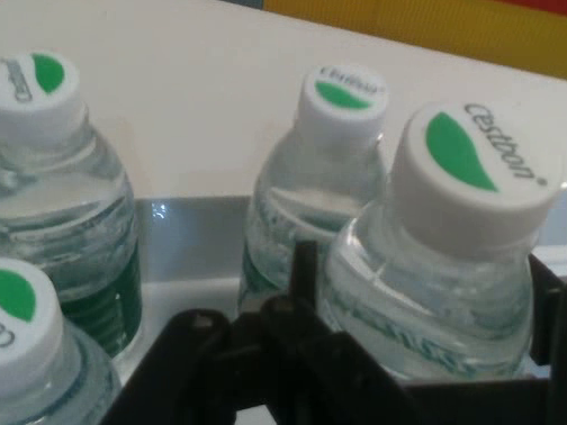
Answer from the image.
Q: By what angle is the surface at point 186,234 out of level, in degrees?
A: 90
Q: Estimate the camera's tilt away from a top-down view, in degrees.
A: 39
